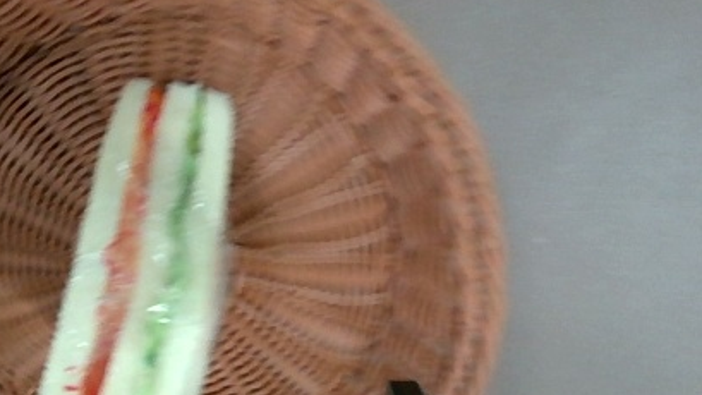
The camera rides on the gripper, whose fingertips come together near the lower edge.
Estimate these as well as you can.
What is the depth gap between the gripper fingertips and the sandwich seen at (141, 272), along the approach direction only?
About 7.5 cm, forward only.

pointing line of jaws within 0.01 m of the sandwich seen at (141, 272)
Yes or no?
no

